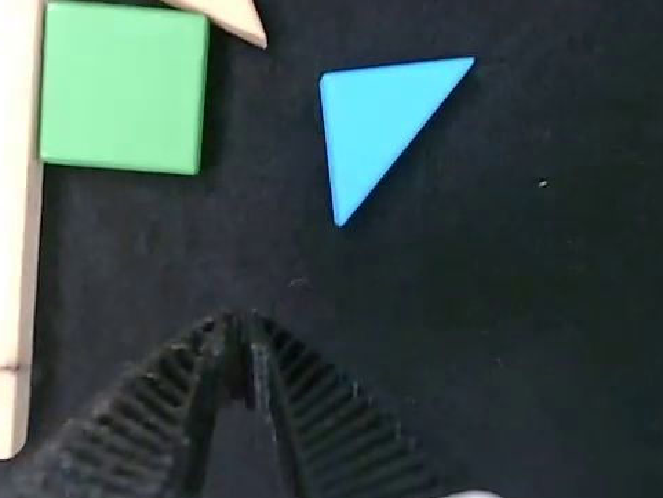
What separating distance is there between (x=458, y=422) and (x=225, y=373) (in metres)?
0.07

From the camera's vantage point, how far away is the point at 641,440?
16.6 centimetres

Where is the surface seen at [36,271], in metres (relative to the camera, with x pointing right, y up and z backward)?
(-0.071, -0.005, -0.147)

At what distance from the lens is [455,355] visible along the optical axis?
0.522ft

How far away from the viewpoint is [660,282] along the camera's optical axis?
0.16m

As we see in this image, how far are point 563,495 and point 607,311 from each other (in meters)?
0.05

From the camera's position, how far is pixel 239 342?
126 mm

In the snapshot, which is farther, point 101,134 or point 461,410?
point 461,410

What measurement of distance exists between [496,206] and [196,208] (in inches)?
2.87

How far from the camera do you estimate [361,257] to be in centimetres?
15.4

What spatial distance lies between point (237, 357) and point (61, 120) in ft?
0.22

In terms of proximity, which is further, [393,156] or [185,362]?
[393,156]

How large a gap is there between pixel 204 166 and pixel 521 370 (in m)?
0.09

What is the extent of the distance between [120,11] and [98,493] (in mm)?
103

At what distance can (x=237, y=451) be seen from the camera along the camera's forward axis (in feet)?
0.52

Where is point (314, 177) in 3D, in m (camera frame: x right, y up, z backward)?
(-0.004, 0.017, -0.151)

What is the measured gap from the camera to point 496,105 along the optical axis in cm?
15.3

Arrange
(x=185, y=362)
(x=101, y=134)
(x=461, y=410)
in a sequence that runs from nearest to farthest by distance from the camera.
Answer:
(x=185, y=362), (x=101, y=134), (x=461, y=410)

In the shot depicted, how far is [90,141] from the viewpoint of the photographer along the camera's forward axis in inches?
5.49

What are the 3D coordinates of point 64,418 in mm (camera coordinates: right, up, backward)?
(-67, -42, -153)

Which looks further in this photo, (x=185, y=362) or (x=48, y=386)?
(x=48, y=386)

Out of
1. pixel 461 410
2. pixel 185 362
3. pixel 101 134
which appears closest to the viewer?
pixel 185 362

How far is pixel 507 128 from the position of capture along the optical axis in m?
0.15
